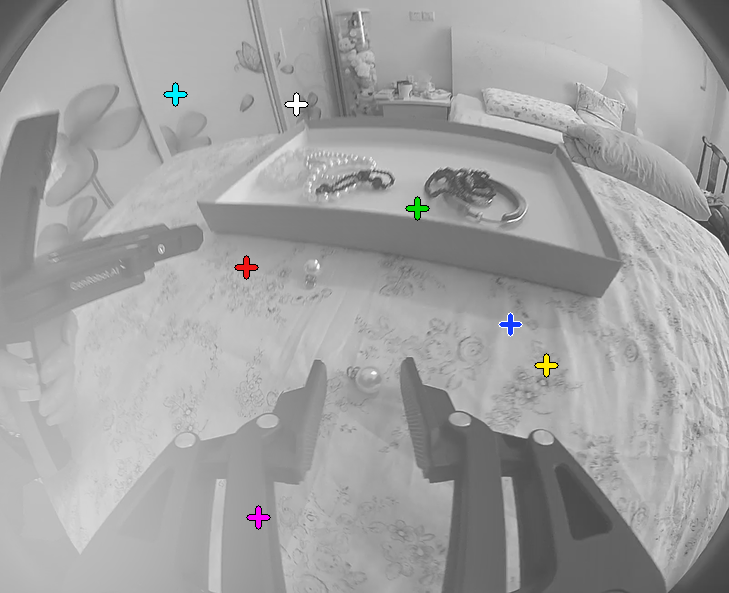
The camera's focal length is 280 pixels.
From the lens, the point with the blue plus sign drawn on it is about 14 centimeters away.
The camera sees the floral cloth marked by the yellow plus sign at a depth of 13 centimeters.
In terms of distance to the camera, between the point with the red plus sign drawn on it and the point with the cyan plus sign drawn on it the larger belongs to the point with the cyan plus sign drawn on it.
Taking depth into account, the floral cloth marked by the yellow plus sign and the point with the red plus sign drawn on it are 21 centimeters apart.
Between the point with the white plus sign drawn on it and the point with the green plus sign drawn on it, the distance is 170 centimeters.
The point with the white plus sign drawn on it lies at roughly 142 centimeters from the camera.
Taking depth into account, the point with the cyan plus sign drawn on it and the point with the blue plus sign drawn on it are 127 centimeters apart.
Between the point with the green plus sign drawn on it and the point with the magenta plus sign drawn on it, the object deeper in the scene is the point with the green plus sign drawn on it.
